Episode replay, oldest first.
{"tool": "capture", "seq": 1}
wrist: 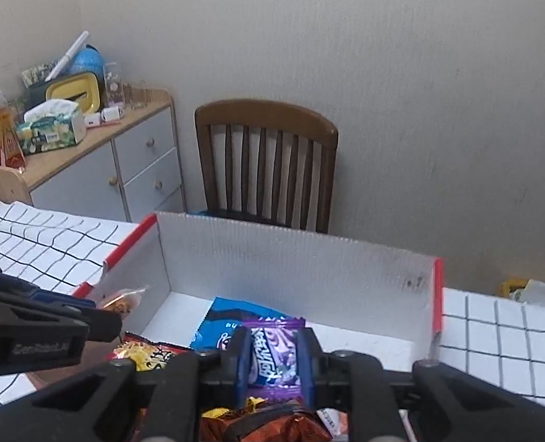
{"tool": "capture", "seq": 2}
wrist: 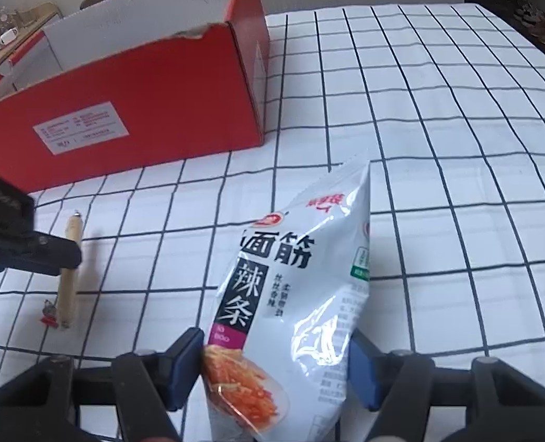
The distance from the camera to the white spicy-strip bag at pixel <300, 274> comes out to 0.14 metres.
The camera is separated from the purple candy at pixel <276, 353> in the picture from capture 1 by 0.13 metres.
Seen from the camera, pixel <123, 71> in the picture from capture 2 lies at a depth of 0.24 metres.
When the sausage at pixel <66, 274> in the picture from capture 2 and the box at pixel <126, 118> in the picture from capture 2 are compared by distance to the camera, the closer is the sausage.
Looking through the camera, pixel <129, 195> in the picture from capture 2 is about 0.29 metres away.
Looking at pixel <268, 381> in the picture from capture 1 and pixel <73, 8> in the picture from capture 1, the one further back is pixel <73, 8> in the picture from capture 1.
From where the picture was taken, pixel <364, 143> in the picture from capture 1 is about 1.04 metres away.
